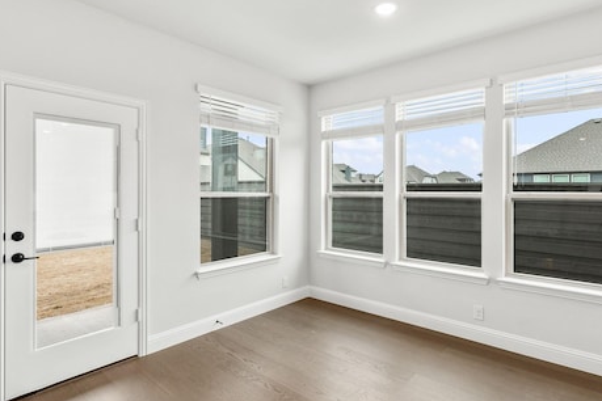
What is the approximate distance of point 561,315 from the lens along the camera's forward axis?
2.86m

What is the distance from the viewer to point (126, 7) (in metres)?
2.79

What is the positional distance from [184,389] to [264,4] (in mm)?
2871

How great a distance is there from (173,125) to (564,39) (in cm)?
337

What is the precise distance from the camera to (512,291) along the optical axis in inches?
123

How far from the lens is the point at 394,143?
3945 mm

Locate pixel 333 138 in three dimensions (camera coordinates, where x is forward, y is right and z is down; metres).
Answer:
(4.51, 0.42, -0.79)

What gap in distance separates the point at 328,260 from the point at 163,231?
2097 mm

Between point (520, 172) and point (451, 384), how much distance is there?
1890 mm

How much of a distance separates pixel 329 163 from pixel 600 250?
2.90 meters

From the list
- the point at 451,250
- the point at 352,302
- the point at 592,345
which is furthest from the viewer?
the point at 352,302

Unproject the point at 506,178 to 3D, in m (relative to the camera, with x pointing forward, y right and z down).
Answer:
(3.21, 1.88, -0.20)

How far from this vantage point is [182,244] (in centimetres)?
344

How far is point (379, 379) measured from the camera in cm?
274

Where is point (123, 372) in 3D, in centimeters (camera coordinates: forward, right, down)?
(288, -135, 132)

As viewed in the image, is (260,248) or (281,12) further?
(260,248)

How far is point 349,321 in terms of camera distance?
3891mm

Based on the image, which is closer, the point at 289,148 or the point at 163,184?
the point at 163,184

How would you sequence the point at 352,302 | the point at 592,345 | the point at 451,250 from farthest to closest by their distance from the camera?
the point at 352,302
the point at 451,250
the point at 592,345

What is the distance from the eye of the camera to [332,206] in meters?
4.66

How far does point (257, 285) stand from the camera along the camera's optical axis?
13.7 ft

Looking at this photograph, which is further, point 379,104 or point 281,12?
point 379,104

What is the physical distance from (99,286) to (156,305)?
0.52m
